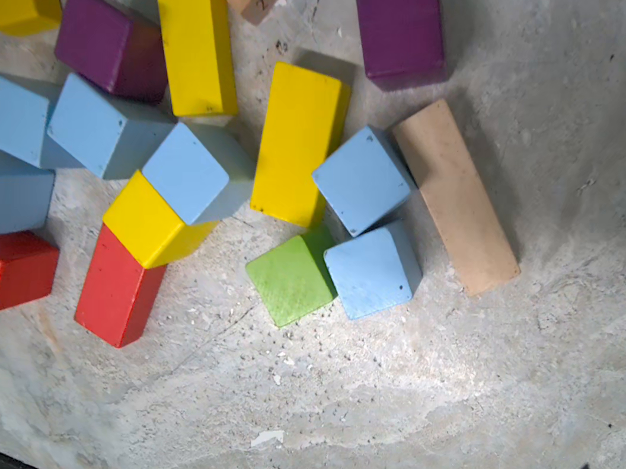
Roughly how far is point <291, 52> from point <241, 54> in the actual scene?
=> ~2.4 cm
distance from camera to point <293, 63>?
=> Looks like 19.2 cm.
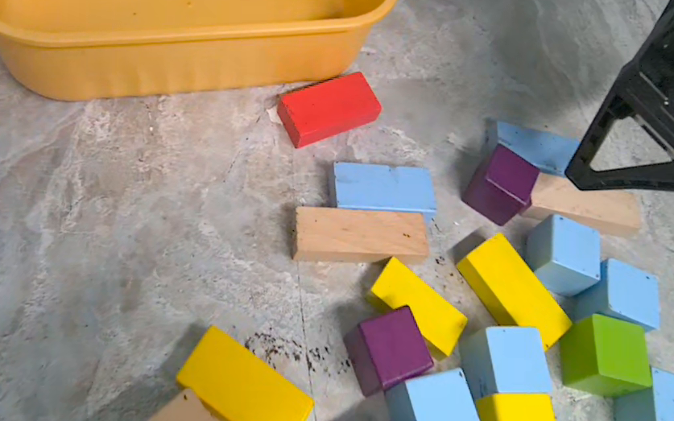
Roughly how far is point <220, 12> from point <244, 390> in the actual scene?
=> ~23.1 cm
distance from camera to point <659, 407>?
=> Looks like 29.0 cm.
